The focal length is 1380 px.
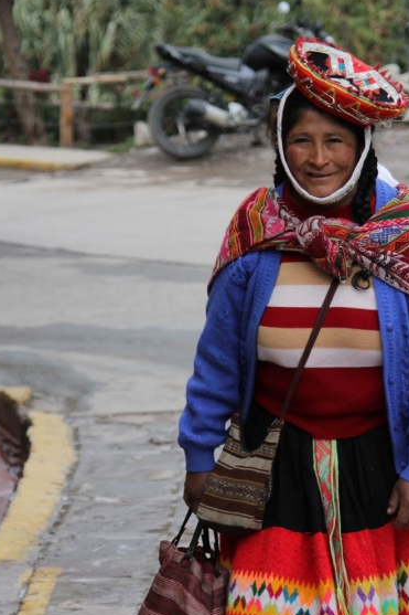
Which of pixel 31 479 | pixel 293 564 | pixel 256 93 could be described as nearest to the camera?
pixel 293 564

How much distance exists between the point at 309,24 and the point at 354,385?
12735 mm

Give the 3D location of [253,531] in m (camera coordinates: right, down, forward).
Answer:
(0.11, 0.48, 2.98)

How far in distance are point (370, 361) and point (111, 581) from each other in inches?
74.9

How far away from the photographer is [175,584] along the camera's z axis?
3008 millimetres

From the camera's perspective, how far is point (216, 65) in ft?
51.1

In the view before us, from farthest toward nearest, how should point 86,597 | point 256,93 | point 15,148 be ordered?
point 15,148, point 256,93, point 86,597

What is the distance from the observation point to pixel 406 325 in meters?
2.93

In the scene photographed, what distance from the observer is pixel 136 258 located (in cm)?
1039

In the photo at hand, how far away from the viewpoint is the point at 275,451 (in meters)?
2.97

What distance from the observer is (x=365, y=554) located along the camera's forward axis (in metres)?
2.96

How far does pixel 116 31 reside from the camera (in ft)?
69.9

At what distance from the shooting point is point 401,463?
298 cm

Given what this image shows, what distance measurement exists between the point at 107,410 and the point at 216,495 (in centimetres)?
369

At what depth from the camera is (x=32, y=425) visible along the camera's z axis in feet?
20.6

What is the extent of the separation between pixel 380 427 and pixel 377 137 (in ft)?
43.6

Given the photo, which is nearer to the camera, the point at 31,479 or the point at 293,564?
the point at 293,564

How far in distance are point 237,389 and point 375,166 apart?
578 mm

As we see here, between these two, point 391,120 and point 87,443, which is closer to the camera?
point 391,120

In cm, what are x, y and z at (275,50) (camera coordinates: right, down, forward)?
(77, -281, 1516)

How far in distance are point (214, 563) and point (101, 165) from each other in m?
13.8

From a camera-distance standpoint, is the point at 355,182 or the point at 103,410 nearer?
the point at 355,182

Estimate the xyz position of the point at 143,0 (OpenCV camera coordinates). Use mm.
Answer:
(-930, -4702, 21279)
